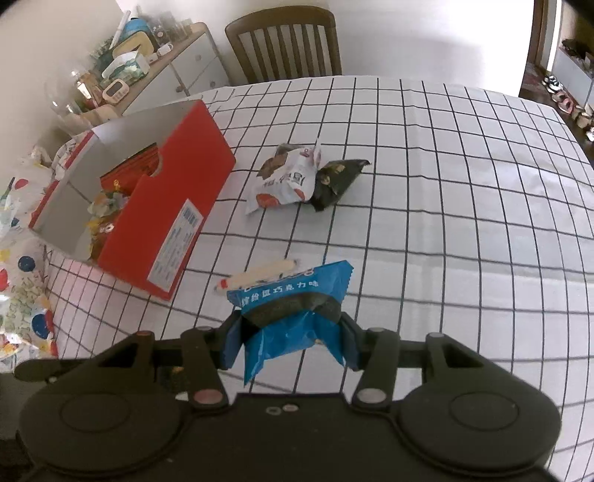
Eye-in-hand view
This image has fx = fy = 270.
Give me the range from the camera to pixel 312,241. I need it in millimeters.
It's about 266mm away.
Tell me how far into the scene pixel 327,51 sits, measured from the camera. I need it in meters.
That's 0.76m.
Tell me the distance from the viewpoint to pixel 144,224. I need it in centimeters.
I'd say 23cm.
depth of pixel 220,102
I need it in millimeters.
Close to 439mm.
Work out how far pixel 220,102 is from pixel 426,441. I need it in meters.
Close to 0.53m.
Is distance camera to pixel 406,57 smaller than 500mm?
no
